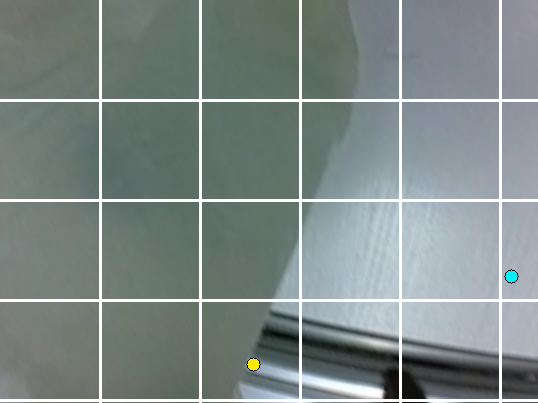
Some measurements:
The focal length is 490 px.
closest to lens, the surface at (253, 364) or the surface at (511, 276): surface at (511, 276)
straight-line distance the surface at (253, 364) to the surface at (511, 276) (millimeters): 151
